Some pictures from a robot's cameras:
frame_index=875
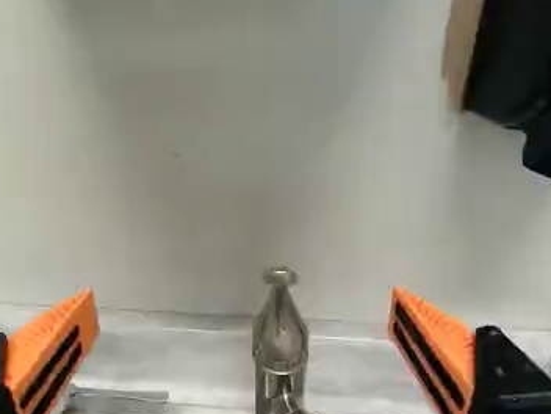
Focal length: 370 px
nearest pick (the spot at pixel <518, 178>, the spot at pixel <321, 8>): the spot at pixel <321, 8>
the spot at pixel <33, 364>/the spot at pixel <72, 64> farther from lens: the spot at pixel <72, 64>
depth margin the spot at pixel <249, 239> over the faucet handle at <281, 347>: 9.1 centimeters
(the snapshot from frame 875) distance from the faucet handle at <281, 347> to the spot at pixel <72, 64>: 29.6 centimeters
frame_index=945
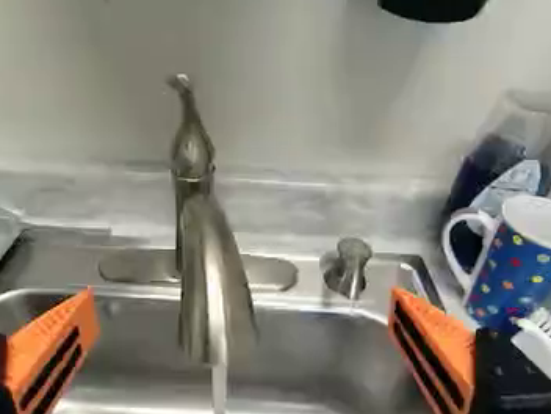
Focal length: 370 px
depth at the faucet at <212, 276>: 23.2 centimeters
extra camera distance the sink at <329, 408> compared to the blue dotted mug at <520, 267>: 12.8 centimeters
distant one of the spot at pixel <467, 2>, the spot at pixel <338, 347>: the spot at pixel <338, 347>
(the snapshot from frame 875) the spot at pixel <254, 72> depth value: 31.3 centimeters
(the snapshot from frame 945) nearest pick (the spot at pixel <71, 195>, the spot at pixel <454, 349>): the spot at pixel <454, 349>
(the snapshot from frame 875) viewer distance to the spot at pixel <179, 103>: 32.6 centimeters
